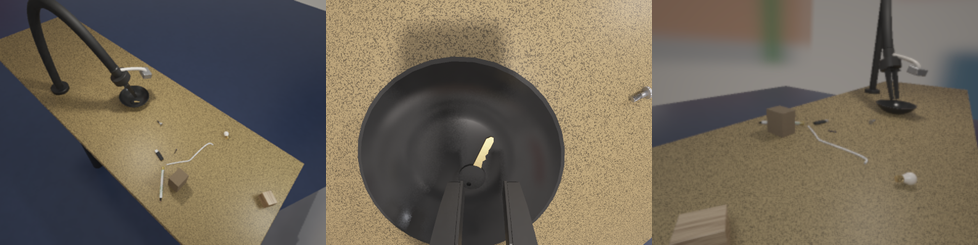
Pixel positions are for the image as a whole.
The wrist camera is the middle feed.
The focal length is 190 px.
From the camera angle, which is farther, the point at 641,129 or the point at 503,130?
the point at 641,129

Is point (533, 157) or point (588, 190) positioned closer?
point (533, 157)

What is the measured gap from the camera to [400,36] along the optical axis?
0.134m

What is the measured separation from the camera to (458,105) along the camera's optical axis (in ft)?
0.479

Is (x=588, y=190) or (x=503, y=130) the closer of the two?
(x=503, y=130)

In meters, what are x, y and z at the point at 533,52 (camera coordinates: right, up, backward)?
(0.037, 0.057, -0.148)

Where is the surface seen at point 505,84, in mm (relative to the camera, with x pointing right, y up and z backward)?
(11, 25, -127)

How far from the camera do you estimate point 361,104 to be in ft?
0.462

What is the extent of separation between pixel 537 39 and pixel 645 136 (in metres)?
0.177

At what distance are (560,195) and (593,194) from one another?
4.7 cm

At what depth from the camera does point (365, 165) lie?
0.120 m

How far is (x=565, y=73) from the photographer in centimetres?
15.4

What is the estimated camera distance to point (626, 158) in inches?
7.15

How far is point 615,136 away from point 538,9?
147mm

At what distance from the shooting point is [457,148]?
0.153m

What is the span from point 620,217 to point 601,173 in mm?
101

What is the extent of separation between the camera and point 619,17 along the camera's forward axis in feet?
0.486
